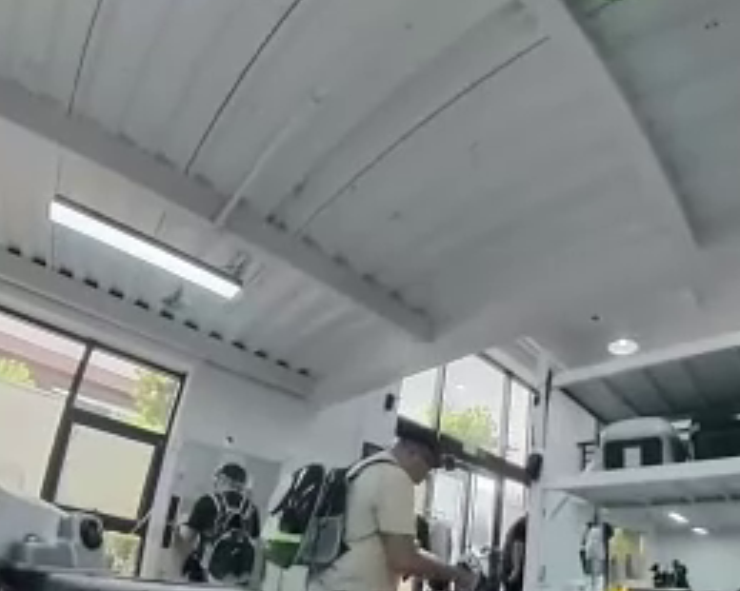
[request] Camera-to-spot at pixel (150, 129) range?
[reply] 8.5 feet
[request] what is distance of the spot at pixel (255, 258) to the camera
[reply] 11.4 feet
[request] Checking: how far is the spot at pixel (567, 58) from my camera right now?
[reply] 5.3 feet
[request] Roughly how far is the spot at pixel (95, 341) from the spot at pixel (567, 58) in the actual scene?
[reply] 15.2 feet
